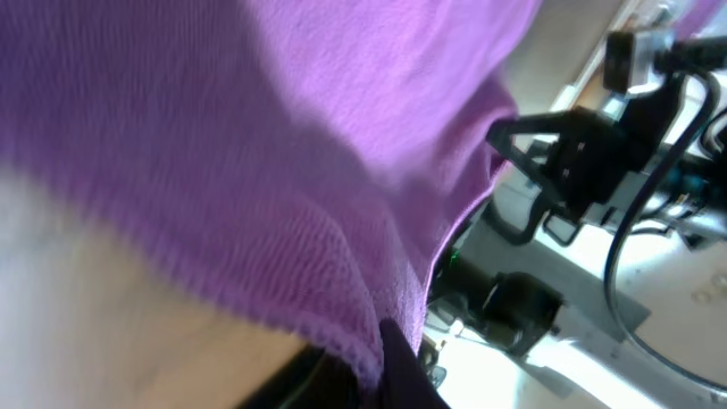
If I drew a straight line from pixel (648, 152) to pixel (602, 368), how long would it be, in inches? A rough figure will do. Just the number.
10
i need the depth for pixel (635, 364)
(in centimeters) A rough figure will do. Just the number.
39
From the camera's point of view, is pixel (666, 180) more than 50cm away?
nope
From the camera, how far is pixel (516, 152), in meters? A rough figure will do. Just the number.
0.28
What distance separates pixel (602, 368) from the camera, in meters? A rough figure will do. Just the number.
0.39
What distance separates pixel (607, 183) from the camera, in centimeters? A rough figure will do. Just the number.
25
